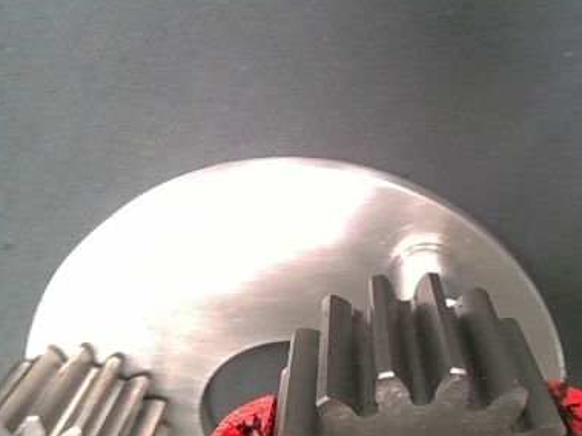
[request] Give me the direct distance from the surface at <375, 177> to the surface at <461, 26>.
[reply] 35 millimeters
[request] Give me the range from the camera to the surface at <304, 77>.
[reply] 125 millimeters
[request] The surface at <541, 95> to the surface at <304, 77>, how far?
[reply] 51 millimeters
